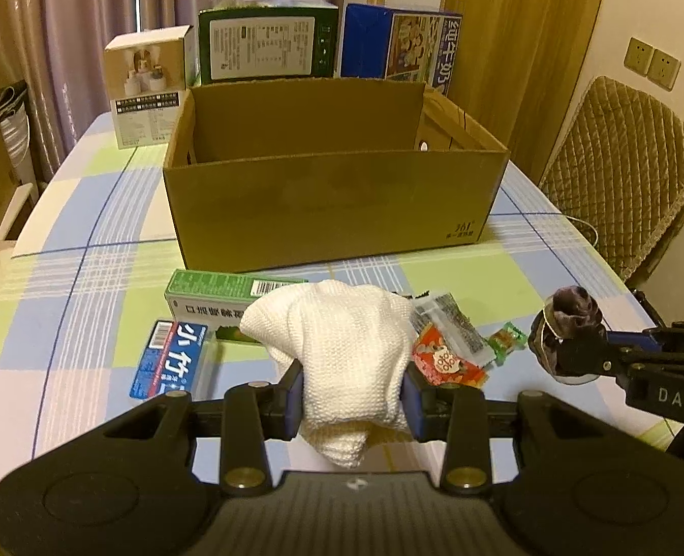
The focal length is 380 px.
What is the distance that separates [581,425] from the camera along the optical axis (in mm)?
73

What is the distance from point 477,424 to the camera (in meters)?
0.079

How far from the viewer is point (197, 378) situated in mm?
260

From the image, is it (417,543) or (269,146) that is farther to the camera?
(269,146)

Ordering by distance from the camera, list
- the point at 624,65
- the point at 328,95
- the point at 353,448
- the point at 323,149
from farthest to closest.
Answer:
the point at 624,65 → the point at 323,149 → the point at 328,95 → the point at 353,448

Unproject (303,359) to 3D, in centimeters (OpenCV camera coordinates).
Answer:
(-1.5, 3.0, 14.0)

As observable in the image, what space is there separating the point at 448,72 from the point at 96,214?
0.719 meters

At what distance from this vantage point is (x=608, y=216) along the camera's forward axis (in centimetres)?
78.1

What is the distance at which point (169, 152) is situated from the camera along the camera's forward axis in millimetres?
293

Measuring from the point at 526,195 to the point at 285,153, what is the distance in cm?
37.8

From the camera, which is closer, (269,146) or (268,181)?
(268,181)

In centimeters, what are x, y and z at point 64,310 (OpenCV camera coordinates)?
(-28.9, 3.3, 31.5)

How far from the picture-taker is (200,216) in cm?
31.2

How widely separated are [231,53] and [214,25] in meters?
0.051

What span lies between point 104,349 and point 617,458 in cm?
36.2

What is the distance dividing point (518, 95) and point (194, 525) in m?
1.089

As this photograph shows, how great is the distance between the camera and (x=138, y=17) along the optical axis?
3.402ft

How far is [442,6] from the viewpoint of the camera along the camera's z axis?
2.142ft

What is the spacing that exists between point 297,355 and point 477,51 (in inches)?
35.07

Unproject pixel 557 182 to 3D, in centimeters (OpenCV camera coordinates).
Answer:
(61.8, -27.7, 94.2)

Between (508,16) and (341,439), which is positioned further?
(508,16)

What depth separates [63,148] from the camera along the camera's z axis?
1.285 meters

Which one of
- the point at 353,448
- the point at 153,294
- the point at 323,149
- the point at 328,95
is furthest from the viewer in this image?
the point at 323,149
